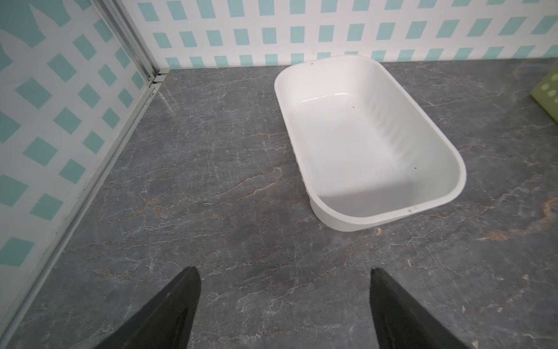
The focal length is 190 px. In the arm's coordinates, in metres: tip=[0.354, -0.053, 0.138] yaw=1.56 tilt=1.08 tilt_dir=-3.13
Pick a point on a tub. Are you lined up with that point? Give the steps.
Tub: at (362, 222)
Going straight down, the gripper lands at: (287, 299)
Gap right in the picture ~ 0.068 m
Gap up in the picture ~ 0.049 m
Picture right, in the arm's axes = (cos(yaw), sin(yaw)) = (cos(1.56), sin(1.56)) = (0.011, 1.000)
Picture up, in the arm's axes = (-sin(yaw), cos(yaw)) = (-1.000, 0.011)
Move = gap right * picture right + gap up * picture up = 0.068 * (0.011, 1.000) + 0.049 * (-1.000, 0.011) = (-0.048, 0.069) m
New position = tip + move = (0.354, -0.053) + (-0.048, 0.069) = (0.306, 0.016) m
Length of the move = sqrt((-0.048)**2 + 0.069**2) = 0.084 m
Lined up (within 0.02 m)? 0.084 >= 0.02, so no
